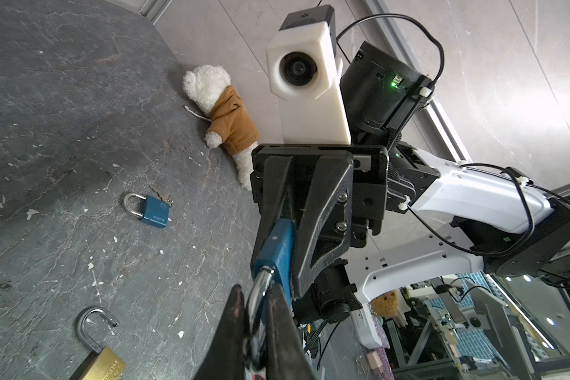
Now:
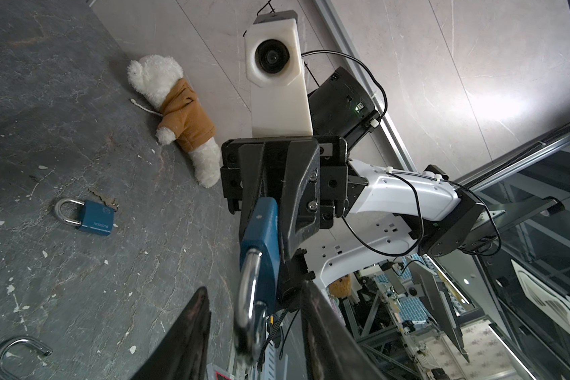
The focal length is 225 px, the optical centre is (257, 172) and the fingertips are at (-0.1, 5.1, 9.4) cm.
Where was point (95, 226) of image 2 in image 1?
[153, 219]
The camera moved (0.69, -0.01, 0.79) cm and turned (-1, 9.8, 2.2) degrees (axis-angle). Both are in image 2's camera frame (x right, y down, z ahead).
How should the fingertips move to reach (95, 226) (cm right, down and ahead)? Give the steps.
Same point in image 1: (153, 219)
Lens distortion: small
Without the rotation = (153, 219) rotated by (1, -9.8, -2.2) degrees = (104, 225)
Shift in x = 104 - 95 = 9 px, too small to triangulate
Depth by eye ≈ 27.3 cm
Right of the camera ≈ -19.7 cm
Down from the camera ≈ 6.2 cm
Offset = (right, down, depth) - fingertips = (-19.7, 6.2, 27.3) - (-0.1, 5.1, 9.4) = (-19.6, 1.1, 17.9) cm
Between the fingers? no
